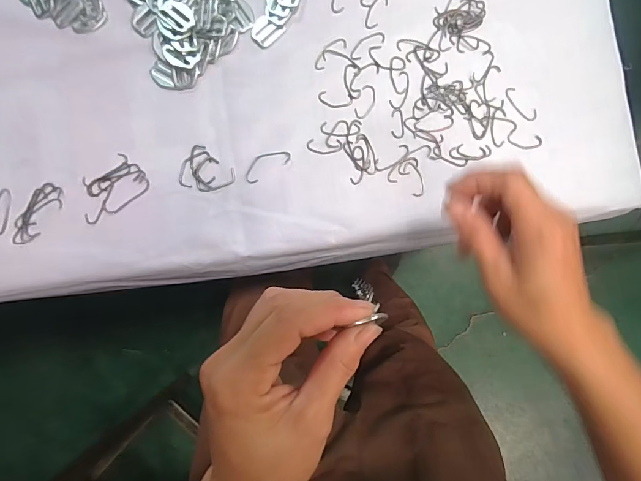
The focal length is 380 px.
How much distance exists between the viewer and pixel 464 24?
354 millimetres

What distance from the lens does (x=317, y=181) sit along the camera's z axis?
0.355 meters

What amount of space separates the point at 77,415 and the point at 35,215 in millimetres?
936

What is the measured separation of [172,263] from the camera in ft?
1.197

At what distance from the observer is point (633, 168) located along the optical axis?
1.117ft

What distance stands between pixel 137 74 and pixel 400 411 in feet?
1.572

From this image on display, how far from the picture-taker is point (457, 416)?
49.9cm

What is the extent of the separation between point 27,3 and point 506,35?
44.8cm

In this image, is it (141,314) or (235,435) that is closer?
(235,435)

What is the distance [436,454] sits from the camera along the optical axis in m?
0.434

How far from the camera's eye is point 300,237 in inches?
13.88

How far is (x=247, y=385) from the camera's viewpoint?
0.573 ft

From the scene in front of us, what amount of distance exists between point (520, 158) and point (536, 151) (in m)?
0.016

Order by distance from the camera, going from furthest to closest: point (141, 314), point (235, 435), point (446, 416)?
1. point (141, 314)
2. point (446, 416)
3. point (235, 435)

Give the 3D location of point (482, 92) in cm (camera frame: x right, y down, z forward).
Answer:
(15.5, -14.1, 35.1)

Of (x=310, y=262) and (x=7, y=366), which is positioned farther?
(x=7, y=366)

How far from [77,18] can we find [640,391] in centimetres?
53.6

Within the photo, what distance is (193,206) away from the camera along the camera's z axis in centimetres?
35.9

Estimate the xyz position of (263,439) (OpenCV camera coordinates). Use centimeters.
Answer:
(-2.5, 9.0, 18.0)

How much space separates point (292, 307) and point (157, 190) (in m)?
0.235

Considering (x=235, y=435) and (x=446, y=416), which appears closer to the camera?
(x=235, y=435)

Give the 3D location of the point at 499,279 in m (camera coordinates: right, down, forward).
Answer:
(0.109, 0.024, 0.225)

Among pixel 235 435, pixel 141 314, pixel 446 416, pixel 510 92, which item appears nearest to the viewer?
pixel 235 435
